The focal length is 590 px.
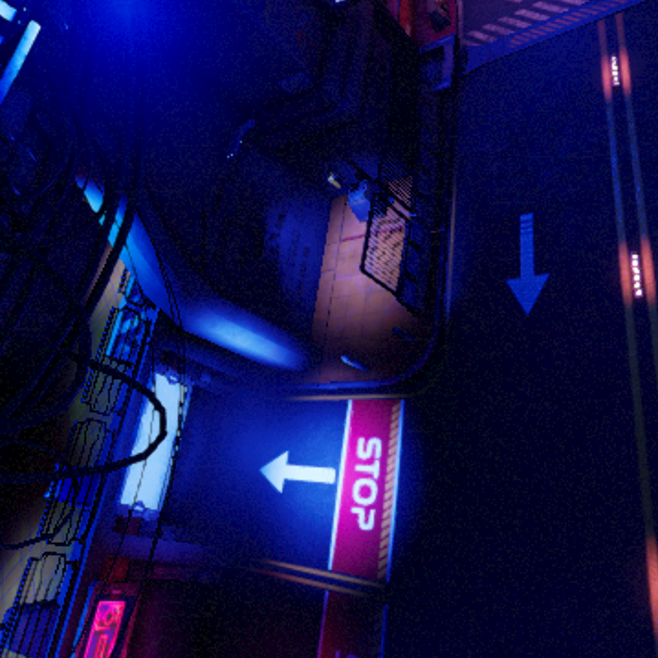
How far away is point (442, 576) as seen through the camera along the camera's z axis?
14326 mm

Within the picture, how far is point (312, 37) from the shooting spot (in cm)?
1576

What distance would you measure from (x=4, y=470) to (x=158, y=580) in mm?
6210

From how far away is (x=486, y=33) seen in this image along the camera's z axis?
19.0m

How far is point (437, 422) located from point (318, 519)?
4.33 m

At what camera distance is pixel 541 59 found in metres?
17.2

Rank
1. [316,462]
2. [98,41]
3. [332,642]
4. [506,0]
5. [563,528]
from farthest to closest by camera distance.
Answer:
[506,0], [316,462], [332,642], [563,528], [98,41]

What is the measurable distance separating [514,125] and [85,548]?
16.2 meters

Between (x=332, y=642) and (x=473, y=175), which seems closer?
(x=332, y=642)

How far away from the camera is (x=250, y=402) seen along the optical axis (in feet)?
64.5

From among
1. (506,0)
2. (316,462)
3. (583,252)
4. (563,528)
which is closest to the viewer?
(563,528)

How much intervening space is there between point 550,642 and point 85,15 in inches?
573

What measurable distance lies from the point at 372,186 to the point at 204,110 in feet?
19.2

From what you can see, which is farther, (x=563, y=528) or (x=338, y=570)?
(x=338, y=570)

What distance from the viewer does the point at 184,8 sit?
13.8m

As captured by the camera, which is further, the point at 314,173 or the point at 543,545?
the point at 314,173

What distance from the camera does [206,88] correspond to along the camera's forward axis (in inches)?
645

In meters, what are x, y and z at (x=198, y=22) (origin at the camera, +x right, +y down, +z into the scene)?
(-3.42, -8.02, 14.18)

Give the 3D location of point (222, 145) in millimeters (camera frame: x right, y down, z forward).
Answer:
(-3188, -5516, 16752)

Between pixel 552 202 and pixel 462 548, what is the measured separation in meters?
8.86

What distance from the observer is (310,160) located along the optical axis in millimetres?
18705

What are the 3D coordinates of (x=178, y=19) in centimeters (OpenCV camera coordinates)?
(-394, -811, 1415)

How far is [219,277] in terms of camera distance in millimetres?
16307
